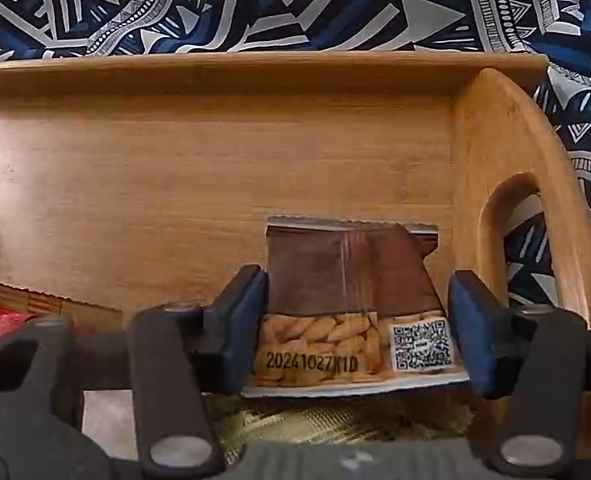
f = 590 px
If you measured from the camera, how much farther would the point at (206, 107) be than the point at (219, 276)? 63 mm.
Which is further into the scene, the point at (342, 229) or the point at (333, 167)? The point at (333, 167).
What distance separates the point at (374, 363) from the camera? 127 mm.
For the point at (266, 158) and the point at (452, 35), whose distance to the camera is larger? The point at (452, 35).
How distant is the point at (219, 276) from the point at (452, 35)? 183 mm.
